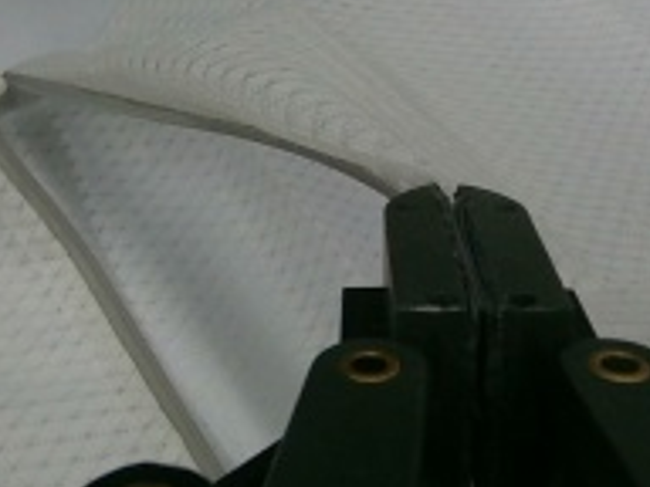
Operator: By what amount is pixel (106, 116) deeper than pixel (313, 410)? [cm] Reply in plain English.
Robot: My estimate is 18.9 centimetres.
Operator: By what amount is pixel (66, 292) deeper than pixel (319, 377)? [cm] Reply in plain English.
Robot: My estimate is 15.4 centimetres.
Operator: Compute the depth of pixel (72, 302) in camera coordinates. [cm] Reply in plain English.
Robot: Looks like 22.4 centimetres.
Operator: How far from pixel (313, 410) is pixel (66, 292)? [cm] Reply in plain English.
Robot: Best guess: 17.6 centimetres.
Operator: depth from camera for pixel (370, 103)
[cm] Reply in plain English.
Robot: I'd say 25.1 centimetres.
Operator: Is pixel (644, 103) less than 43 centimetres from the camera? (Y/N)
Robot: Y
Operator: Now find how far pixel (106, 116) is from pixel (644, 103). [cm] Reply in plain English.
Robot: That's roughly 18.8 centimetres.
